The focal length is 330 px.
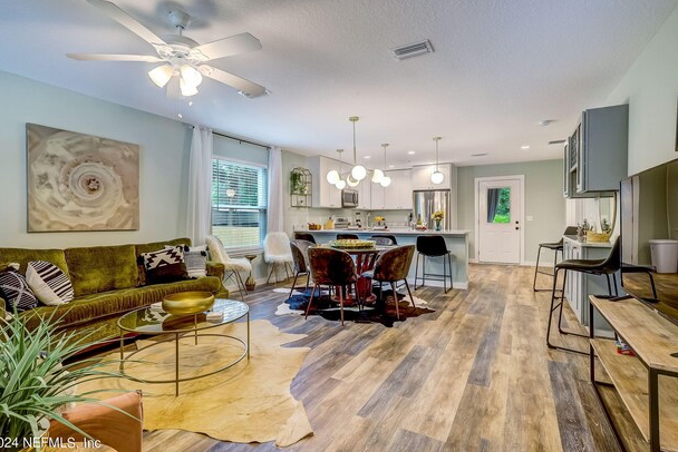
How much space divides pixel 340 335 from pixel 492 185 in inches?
251

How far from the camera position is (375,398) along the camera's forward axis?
213cm

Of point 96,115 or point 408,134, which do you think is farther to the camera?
point 408,134

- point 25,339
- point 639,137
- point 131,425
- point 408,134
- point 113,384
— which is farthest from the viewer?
point 408,134

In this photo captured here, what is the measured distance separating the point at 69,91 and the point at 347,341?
384cm

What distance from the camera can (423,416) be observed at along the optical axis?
6.33 feet

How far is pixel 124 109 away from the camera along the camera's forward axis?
12.6 feet

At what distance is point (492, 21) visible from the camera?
222 cm

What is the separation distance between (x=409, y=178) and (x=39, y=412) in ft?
26.8

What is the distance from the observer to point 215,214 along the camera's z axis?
5075mm

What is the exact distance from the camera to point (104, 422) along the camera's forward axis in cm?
104

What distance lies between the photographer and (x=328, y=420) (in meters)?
1.90

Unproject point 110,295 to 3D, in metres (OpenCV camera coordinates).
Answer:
(-2.09, 0.64, 2.96)

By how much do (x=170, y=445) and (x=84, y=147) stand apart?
10.8 ft

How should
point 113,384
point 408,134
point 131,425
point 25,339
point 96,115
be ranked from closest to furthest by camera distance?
1. point 25,339
2. point 131,425
3. point 113,384
4. point 96,115
5. point 408,134

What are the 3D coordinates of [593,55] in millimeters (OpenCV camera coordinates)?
(2079, -1397, 2702)

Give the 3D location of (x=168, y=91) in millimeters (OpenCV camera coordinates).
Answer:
(-1284, -1014, 2451)

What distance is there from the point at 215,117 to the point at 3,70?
1.95 m

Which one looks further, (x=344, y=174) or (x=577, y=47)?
(x=344, y=174)

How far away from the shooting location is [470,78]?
311 centimetres

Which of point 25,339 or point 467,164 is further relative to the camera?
point 467,164

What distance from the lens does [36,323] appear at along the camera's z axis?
7.96 ft

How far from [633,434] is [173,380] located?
2.79 meters
